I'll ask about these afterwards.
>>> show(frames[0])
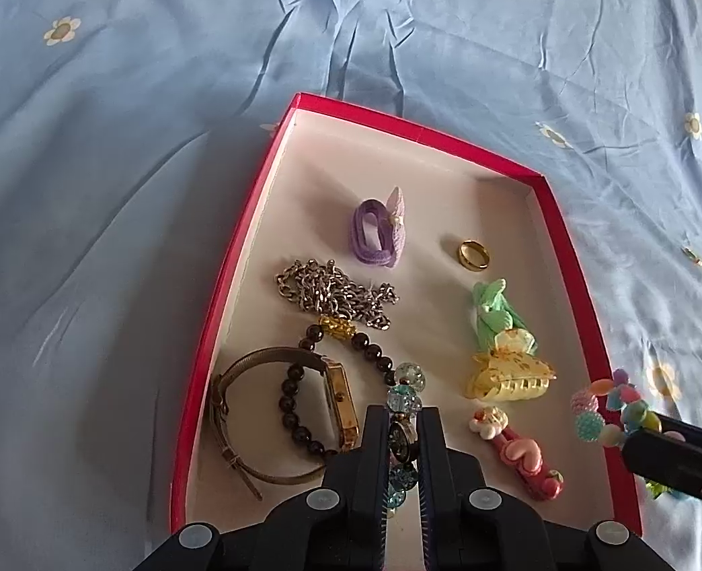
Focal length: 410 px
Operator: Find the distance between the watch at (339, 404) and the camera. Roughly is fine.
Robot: 0.16 m.
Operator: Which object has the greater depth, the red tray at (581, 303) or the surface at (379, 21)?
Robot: The surface at (379, 21).
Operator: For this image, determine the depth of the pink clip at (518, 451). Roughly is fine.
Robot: 0.18 m.
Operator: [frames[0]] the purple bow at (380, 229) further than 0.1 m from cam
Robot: Yes.
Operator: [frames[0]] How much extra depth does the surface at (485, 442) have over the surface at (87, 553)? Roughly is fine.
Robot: 0.08 m.
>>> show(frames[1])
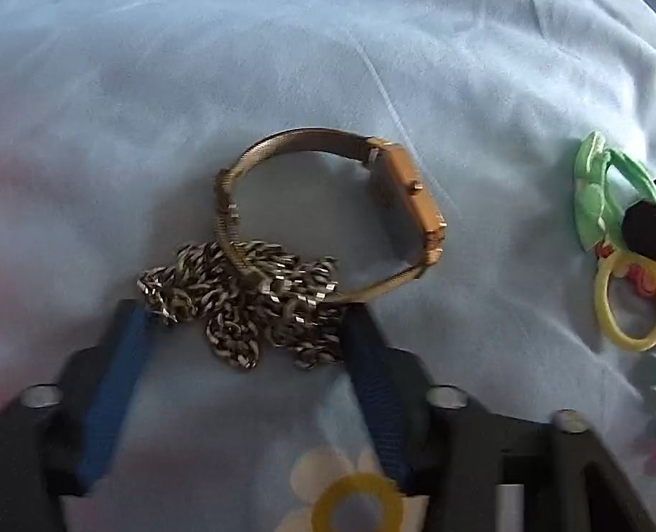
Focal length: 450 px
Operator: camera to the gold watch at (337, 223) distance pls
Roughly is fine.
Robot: 0.13 m.
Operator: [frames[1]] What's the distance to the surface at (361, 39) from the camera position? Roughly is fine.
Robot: 0.14 m.
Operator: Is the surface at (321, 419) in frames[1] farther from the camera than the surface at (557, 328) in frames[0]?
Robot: No.
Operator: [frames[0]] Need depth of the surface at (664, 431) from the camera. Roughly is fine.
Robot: 0.12 m.
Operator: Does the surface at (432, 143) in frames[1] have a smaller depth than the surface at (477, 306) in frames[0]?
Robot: Yes.
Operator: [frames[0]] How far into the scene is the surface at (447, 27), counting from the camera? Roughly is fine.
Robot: 0.43 m.
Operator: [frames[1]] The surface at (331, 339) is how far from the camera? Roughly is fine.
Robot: 0.12 m.
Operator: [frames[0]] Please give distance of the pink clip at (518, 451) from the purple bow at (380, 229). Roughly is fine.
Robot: 0.14 m.
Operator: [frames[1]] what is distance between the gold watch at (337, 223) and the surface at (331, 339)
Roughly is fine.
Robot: 0.04 m.
